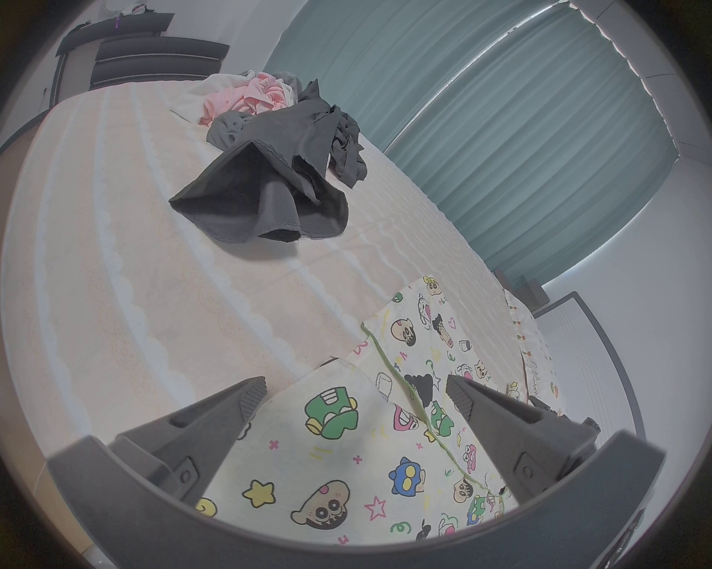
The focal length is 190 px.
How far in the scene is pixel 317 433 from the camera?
0.403ft

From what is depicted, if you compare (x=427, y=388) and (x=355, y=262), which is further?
(x=355, y=262)

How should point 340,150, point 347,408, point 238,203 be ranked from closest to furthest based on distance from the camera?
point 347,408 < point 238,203 < point 340,150

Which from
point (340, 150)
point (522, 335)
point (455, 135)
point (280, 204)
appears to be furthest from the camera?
point (455, 135)

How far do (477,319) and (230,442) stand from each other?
57.2 centimetres

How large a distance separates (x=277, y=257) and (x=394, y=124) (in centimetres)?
151.3

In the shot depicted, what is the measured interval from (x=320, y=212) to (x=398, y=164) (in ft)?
4.360

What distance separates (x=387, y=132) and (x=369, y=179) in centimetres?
104.3

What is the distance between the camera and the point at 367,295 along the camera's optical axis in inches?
9.74

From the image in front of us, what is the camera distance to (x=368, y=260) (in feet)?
0.962

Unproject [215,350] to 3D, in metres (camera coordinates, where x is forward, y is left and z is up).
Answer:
(0.117, 0.101, -0.048)

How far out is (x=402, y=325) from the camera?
0.814 feet

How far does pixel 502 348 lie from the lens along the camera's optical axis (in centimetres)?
49.8

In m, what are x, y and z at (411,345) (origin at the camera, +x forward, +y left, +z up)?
(0.239, -0.075, -0.079)

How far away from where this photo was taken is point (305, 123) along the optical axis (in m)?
0.270

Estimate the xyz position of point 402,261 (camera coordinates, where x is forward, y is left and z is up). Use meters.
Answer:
(0.361, -0.091, 0.044)

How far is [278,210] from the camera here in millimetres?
168

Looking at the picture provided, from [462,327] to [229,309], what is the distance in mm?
416

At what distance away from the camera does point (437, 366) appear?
25.4 cm

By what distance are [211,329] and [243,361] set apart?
3.4cm

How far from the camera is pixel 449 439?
0.183 m

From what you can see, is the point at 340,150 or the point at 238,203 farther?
the point at 340,150

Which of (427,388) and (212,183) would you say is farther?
(427,388)
